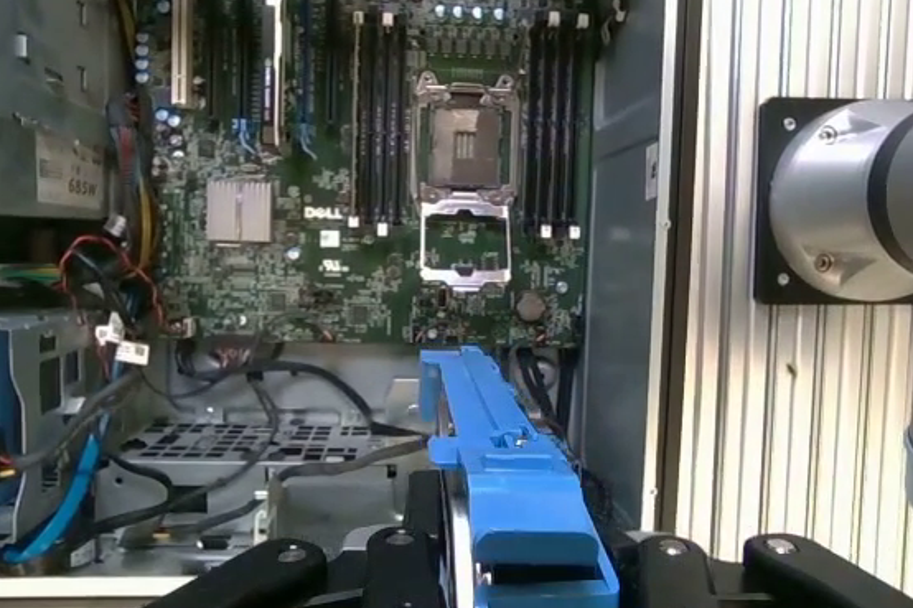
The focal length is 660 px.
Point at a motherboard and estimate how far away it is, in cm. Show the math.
Pixel: (371, 96)
Opposite edges: (155, 124), (590, 134)
Size in the image = sqrt((590 - 155)^2 + (134 - 124)^2) = 435 px
Real size ≈ 30.7 cm
Depth = focal length * real size / size in the image = 660 * 30.7 / 435 = 46.6 cm
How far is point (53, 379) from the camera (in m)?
0.37
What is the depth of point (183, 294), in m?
0.47
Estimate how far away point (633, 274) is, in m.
0.37
